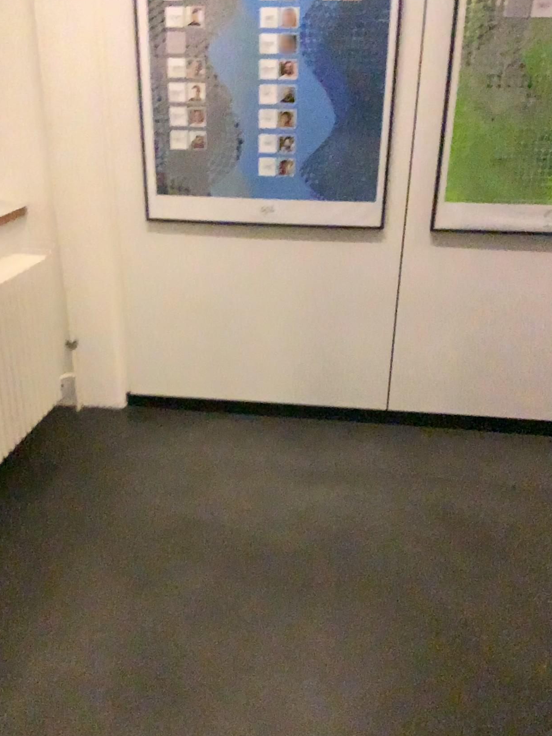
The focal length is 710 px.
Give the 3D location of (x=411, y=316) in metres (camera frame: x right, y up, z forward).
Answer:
(0.54, 0.21, 2.87)

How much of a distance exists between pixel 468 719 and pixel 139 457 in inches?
59.8

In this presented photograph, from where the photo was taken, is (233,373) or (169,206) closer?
(169,206)

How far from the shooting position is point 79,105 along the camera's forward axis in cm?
267

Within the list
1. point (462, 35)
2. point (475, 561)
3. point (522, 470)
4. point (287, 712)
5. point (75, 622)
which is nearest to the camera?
point (287, 712)

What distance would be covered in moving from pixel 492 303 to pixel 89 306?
1.64m

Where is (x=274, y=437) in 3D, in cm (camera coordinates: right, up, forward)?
(-1, -28, 290)

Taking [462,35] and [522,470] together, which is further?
[522,470]

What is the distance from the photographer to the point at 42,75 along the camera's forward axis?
8.62 ft

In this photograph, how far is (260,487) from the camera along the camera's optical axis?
2.56 m

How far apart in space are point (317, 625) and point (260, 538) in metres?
0.42

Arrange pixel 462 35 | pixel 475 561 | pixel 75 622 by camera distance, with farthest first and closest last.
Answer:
pixel 462 35 → pixel 475 561 → pixel 75 622

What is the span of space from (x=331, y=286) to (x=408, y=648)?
146cm

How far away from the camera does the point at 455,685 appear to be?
176 centimetres

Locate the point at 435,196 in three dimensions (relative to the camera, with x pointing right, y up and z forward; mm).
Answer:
(594, 643, 2677)

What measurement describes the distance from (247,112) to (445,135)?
719 mm

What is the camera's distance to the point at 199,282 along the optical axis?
2.91m

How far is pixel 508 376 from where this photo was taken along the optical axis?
9.56 ft

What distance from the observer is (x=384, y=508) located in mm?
2451

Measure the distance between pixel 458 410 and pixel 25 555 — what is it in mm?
1786

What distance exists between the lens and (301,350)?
9.77 feet

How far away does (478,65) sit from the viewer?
2454 mm

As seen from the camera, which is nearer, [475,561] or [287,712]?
[287,712]
